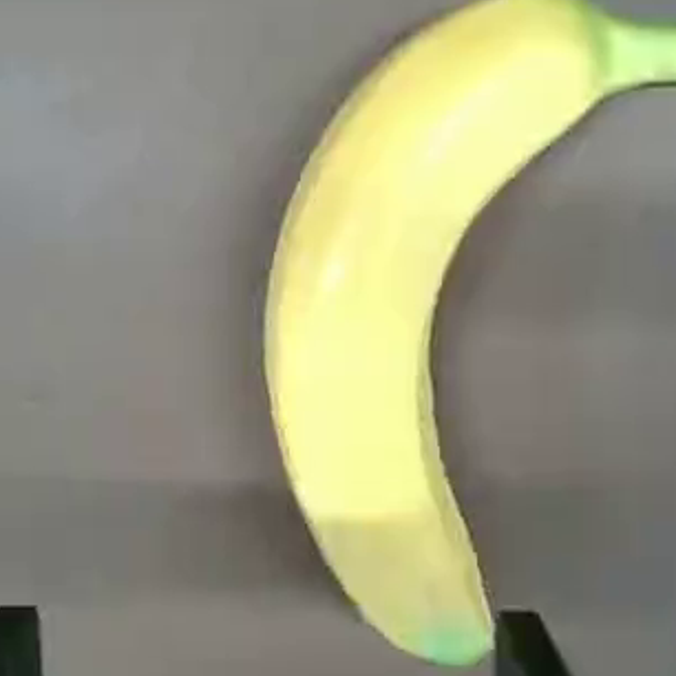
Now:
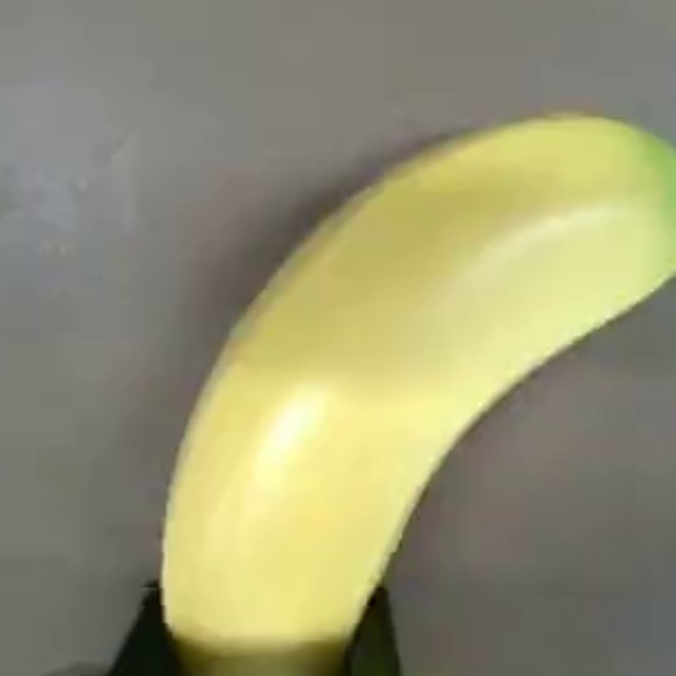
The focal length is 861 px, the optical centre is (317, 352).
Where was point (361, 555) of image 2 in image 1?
[402, 289]
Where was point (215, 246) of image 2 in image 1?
[289, 102]
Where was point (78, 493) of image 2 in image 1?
[195, 288]
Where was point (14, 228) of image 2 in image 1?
[145, 96]
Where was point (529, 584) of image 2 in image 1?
[522, 340]
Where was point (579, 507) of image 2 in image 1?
[556, 281]
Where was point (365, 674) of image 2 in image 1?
on the gripper
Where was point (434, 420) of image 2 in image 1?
[448, 193]
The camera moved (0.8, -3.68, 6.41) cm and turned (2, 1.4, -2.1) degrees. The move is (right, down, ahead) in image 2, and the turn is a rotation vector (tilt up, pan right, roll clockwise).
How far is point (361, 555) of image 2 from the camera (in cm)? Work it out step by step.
In image 1: (402, 289)
Lens distortion: small
Without the rotation = (402, 289) rotated by (-2, -1.4, 2.1) degrees = (382, 322)
Shift in y = 322 - 555 = -233 px
Pixels from centre = 322 - 352 = -30 px
Depth = (focal length * move down - pixels from centre * move ahead) / shift = (861 * (-3.68) - (-30) * 6.41) / (-233) = (-3168.48 - (-192.3)) / (-233) = -2976.18 / (-233) = 12.8 cm
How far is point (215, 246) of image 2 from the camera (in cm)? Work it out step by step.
In image 1: (289, 102)
Lens distortion: small
Without the rotation = (289, 102) rotated by (-2, -1.4, 2.1) degrees = (277, 133)
Shift in y = 133 - 246 = -113 px
Pixels from centre = 133 - 352 = -219 px
Depth = (focal length * move down - pixels from centre * move ahead) / shift = (861 * (-3.68) - (-219) * 6.41) / (-113) = (-3168.48 - (-1403.79)) / (-113) = -1764.69 / (-113) = 15.6 cm
